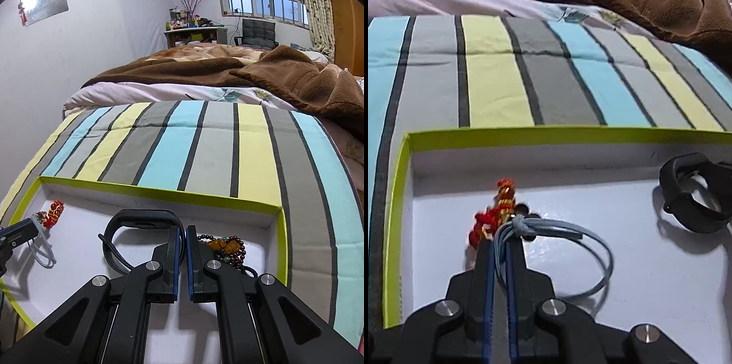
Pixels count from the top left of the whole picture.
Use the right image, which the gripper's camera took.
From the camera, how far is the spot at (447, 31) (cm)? 26.0 centimeters
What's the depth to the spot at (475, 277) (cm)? 9.2 centimeters
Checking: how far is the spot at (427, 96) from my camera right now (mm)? 201 millimeters
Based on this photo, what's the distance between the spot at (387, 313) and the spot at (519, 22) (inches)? 12.3 inches
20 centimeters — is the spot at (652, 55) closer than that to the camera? no
